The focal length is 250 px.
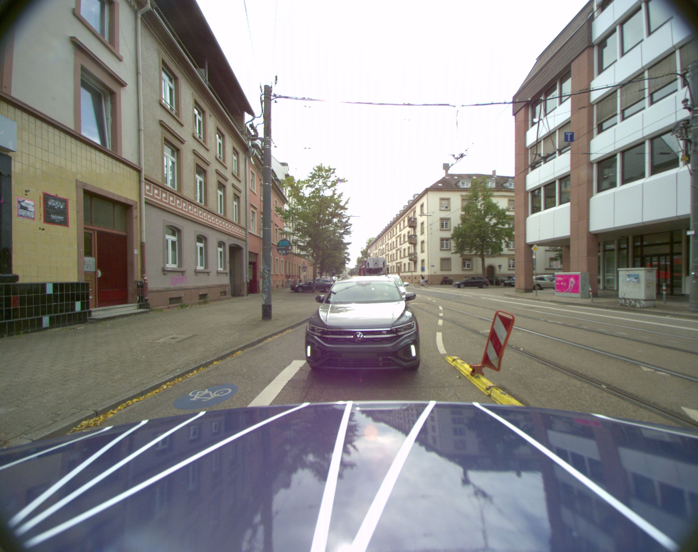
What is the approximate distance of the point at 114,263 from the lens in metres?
7.95

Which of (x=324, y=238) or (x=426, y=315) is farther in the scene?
(x=324, y=238)

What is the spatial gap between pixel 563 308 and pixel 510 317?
512cm

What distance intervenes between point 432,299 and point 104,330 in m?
15.7

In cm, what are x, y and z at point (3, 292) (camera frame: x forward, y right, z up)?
(509, -722, -29)

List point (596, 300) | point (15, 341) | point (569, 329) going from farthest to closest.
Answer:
point (596, 300), point (569, 329), point (15, 341)

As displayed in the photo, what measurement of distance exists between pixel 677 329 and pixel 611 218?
340 inches

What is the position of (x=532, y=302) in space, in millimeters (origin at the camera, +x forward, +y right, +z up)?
(15156, 11240, -1437)

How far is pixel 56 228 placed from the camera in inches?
242

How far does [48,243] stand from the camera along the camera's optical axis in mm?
5995

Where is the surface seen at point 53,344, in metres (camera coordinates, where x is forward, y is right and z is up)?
(5.37, -6.52, -1.43)

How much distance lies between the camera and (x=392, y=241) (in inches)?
2631

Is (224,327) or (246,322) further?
(246,322)

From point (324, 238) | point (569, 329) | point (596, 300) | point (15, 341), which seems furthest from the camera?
point (324, 238)

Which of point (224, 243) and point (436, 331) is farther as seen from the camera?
point (224, 243)

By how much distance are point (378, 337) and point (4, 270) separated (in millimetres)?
8059

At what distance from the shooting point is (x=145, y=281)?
29.5 feet

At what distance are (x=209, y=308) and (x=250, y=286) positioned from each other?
9803 millimetres

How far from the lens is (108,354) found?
16.3 feet

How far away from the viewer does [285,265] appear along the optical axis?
31494 mm

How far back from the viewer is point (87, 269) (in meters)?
7.06

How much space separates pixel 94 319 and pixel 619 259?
27.9 metres

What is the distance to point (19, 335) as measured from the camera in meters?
5.30
